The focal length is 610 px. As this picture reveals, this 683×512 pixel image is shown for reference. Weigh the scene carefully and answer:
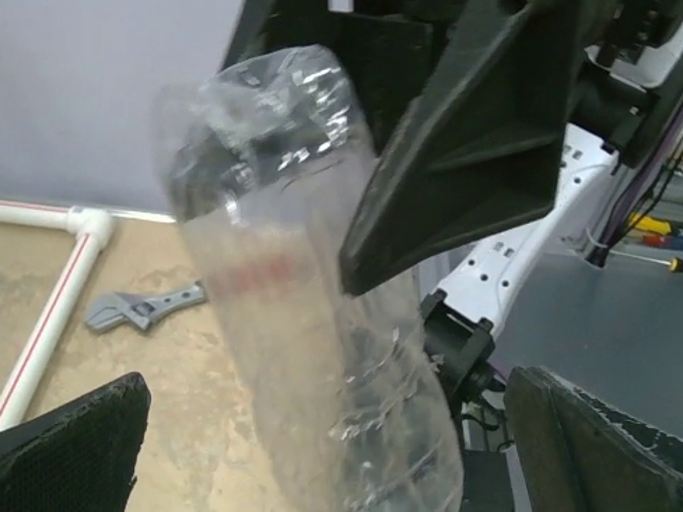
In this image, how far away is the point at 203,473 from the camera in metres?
0.539

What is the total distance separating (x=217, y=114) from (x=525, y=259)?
40.6 cm

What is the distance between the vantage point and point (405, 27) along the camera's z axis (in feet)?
0.631

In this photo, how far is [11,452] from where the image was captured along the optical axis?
0.298ft

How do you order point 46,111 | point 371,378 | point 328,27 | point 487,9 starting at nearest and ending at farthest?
point 487,9
point 371,378
point 328,27
point 46,111

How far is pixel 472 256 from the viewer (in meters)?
0.513

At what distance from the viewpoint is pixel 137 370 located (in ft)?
1.987

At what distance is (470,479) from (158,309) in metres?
0.362

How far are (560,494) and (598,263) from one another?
0.742 metres

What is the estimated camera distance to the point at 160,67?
68.0 centimetres

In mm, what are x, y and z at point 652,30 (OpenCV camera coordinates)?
(146, -106, 279)

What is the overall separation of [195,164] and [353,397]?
75 mm

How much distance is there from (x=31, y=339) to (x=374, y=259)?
0.554 m

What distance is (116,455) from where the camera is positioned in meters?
0.126

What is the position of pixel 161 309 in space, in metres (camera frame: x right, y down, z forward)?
(-0.190, 0.058, 0.648)

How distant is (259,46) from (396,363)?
107 mm

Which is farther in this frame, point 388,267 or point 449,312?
point 449,312

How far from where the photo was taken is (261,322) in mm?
158

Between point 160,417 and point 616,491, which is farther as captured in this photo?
point 160,417

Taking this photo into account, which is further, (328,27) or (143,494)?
(143,494)

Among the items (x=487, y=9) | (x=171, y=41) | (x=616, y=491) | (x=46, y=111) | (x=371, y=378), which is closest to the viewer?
(x=616, y=491)

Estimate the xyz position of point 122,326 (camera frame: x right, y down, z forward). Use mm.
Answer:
(-228, 74, 638)

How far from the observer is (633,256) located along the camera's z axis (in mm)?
809
